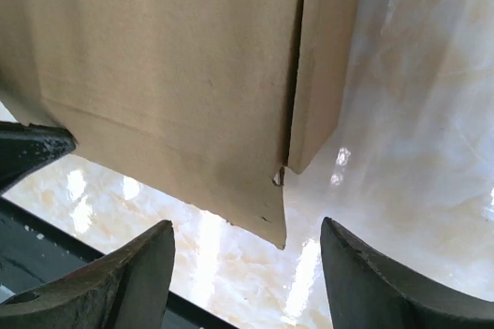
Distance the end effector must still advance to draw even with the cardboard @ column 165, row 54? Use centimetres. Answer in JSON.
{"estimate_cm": 3.2}
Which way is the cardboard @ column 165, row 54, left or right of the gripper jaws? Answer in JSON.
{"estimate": "left"}
